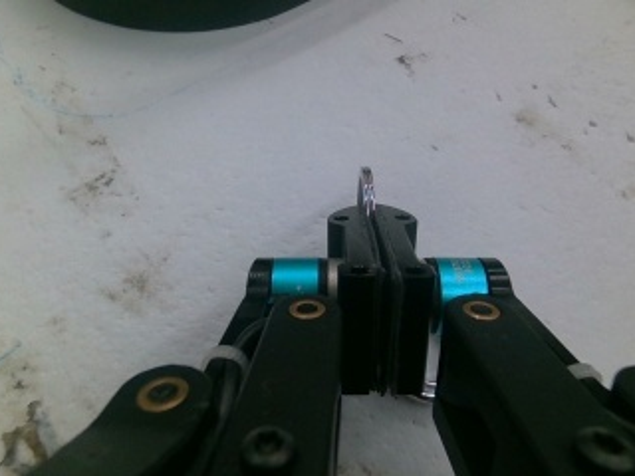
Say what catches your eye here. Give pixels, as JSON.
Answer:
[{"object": "thin silver metal ring", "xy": [366, 185]}]

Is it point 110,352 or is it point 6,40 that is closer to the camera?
point 110,352

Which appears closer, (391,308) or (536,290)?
(391,308)

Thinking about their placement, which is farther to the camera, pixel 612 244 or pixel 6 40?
pixel 6 40

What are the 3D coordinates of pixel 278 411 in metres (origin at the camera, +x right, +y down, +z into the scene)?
(-0.005, 0.021, 0.053)

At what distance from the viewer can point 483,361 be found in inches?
2.39

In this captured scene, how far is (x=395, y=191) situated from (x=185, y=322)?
0.072 m

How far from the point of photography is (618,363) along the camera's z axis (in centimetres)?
11.0

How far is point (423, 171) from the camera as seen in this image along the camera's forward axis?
138mm

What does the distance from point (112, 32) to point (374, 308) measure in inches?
6.04

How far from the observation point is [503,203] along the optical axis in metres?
0.134

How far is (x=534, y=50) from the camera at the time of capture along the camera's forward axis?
173mm

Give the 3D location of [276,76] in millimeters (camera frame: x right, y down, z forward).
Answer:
(-15, -59, 157)

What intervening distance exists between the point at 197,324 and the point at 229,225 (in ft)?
0.099

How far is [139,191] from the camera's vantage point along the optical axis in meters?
0.130

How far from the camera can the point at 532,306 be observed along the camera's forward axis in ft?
0.383

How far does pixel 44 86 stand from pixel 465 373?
0.162 m

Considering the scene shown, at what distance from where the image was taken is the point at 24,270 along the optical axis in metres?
0.116
